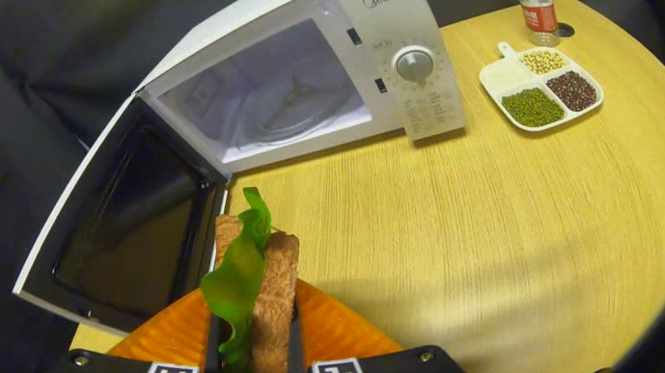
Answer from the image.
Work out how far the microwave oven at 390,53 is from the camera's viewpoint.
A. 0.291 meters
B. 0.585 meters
A
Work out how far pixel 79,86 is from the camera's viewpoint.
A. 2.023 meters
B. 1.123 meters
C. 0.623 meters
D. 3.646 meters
C
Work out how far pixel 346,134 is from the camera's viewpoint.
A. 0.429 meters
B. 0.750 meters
A
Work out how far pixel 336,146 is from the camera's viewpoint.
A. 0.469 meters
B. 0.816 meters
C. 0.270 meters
A
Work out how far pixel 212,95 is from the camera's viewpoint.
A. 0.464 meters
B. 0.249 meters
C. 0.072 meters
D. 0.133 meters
A
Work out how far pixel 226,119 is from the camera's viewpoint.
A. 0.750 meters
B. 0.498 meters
B
